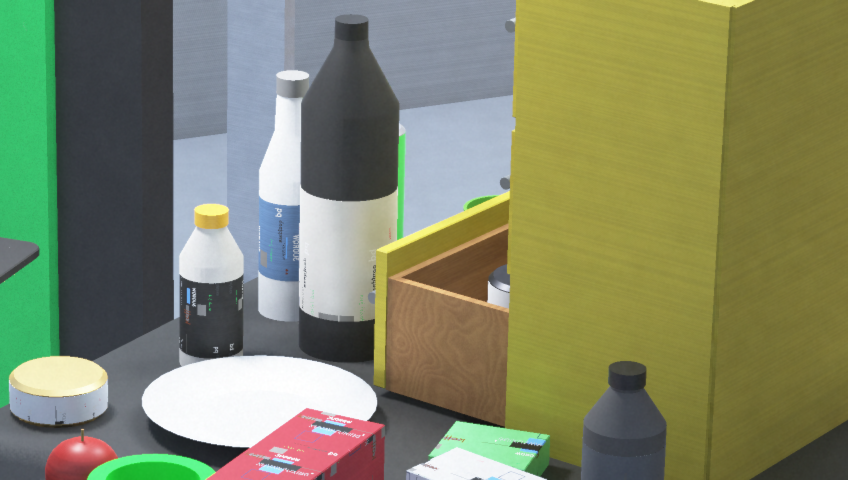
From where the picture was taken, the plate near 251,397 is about 3.00 meters away.
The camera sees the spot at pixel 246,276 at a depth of 5.87 meters.
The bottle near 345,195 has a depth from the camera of 3.03 meters.
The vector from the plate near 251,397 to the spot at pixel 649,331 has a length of 0.40 meters.
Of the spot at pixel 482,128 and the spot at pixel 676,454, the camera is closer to the spot at pixel 676,454.
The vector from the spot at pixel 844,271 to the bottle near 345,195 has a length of 0.45 meters.
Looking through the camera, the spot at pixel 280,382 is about 3.02 meters away.
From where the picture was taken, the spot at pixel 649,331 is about 2.80 meters away.
